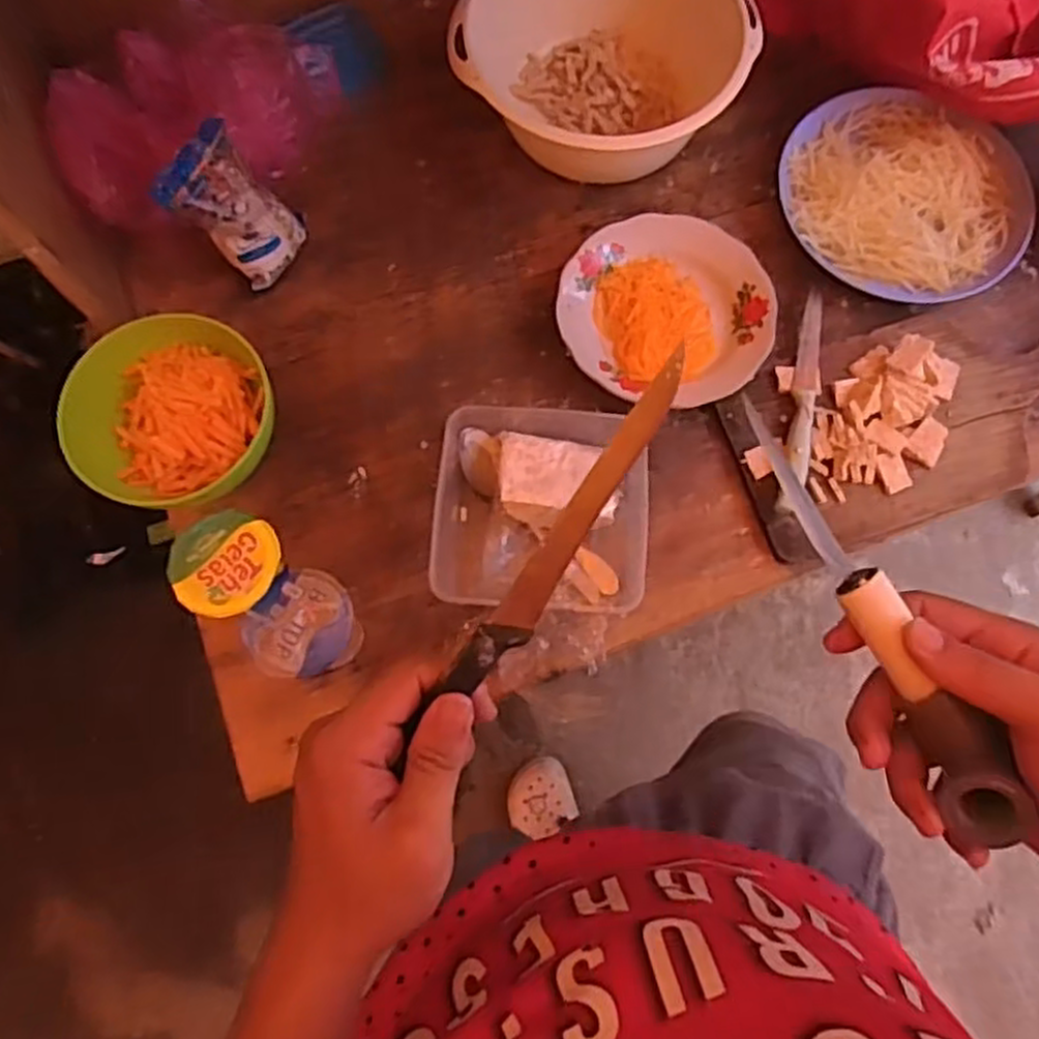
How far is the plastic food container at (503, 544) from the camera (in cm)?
62.3
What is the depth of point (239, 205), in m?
0.626
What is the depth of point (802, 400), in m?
0.653
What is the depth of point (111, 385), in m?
0.588
